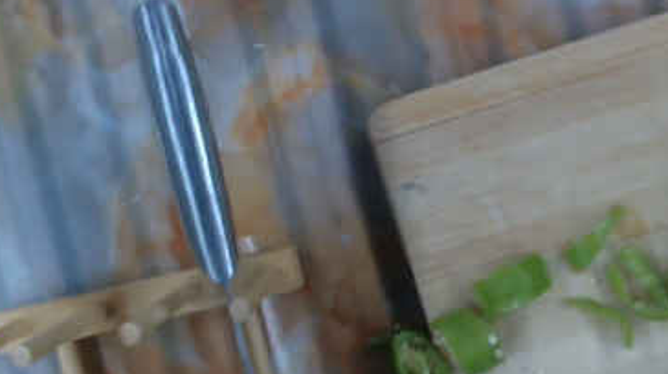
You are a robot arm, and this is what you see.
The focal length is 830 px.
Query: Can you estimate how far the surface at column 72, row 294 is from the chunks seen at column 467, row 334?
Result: 20.7 centimeters.
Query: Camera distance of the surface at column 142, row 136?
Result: 43.5 centimeters.
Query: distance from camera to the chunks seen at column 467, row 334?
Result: 39.1 centimeters.
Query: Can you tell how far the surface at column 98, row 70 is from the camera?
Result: 43.6 centimeters.
